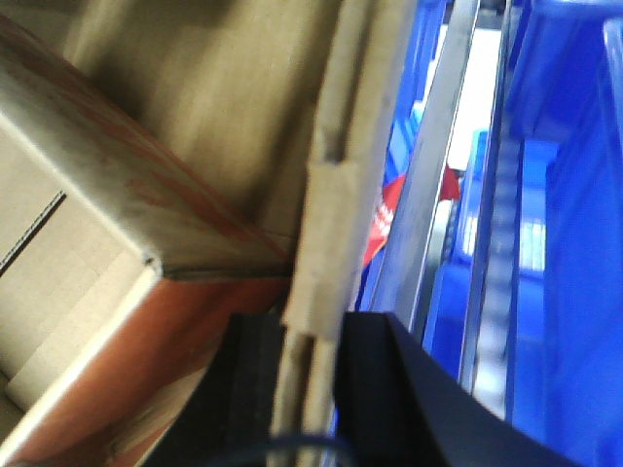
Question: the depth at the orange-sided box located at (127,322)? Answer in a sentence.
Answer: The orange-sided box located at (127,322) has a depth from the camera of 4.7 inches.

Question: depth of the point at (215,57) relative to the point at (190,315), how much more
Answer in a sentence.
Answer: The camera's distance to the point at (215,57) is greater than its distance to the point at (190,315) by 5.4 inches.

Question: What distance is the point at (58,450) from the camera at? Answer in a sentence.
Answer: In this image, the depth of the point at (58,450) is roughly 6.3 inches.

